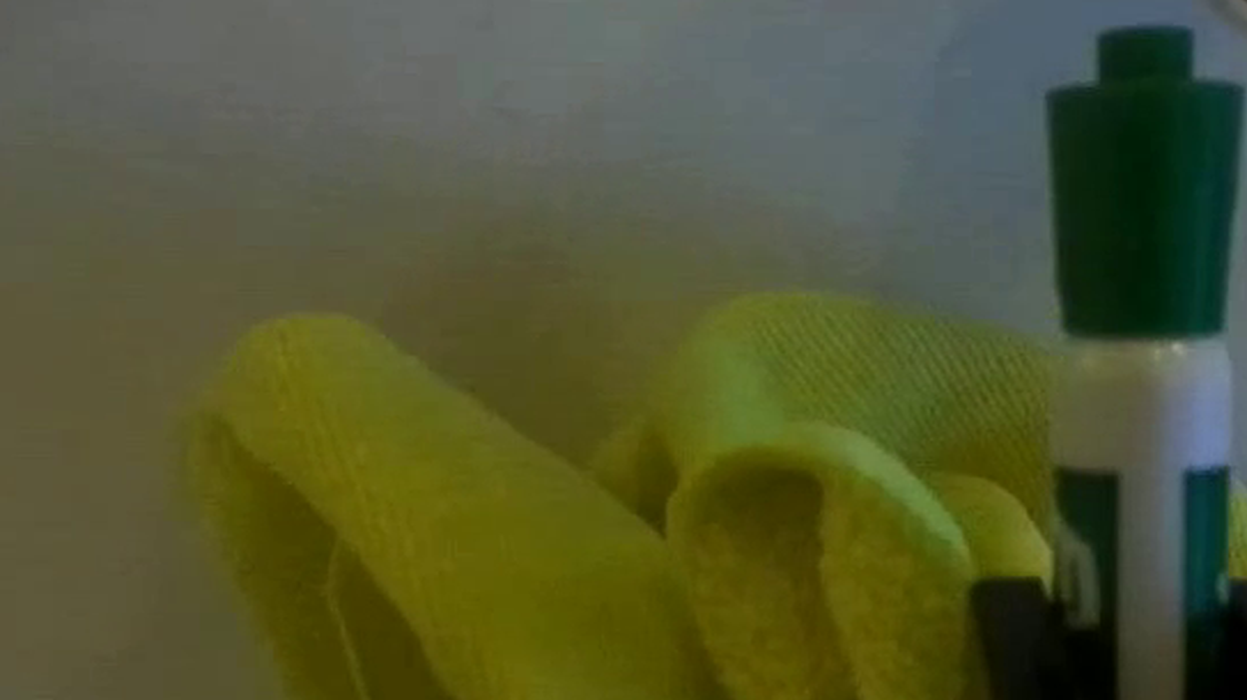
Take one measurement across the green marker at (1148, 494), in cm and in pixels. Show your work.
Real size ≈ 1.6 cm
Edge pixels: (1054, 492), (1226, 496)
Size in pixels = √((1226 − 1054)² + (496 − 492)²) = 172 px
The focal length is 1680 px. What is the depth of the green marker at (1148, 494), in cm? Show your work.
Depth = focal length × real size ÷ size in pixels = 1680 × 1.6 ÷ 172 = 15.6 cm
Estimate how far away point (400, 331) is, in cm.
30.2
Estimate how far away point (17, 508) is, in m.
0.316
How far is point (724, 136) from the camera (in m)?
0.288
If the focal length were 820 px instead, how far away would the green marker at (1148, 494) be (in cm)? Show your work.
Depth = focal length × real size ÷ size in pixels = 820 × 1.6 ÷ 172 = 7.6 cm
